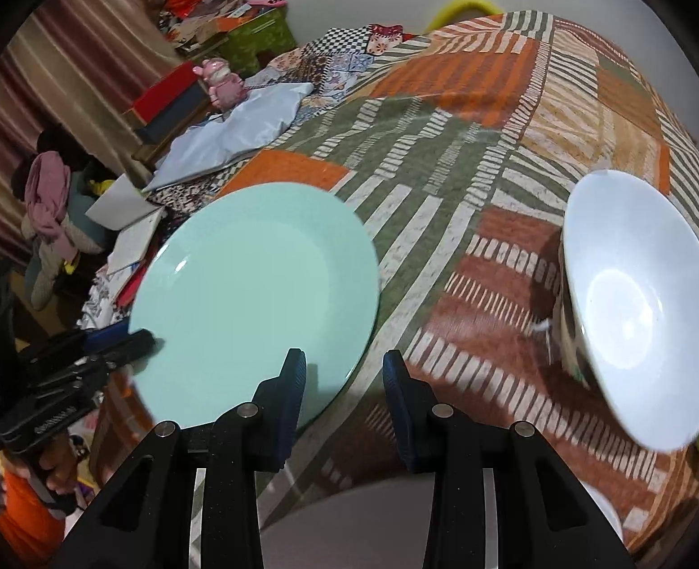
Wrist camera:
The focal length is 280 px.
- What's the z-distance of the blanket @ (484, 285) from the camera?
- 132 millimeters.
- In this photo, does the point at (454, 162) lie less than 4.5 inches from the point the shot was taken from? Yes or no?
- no
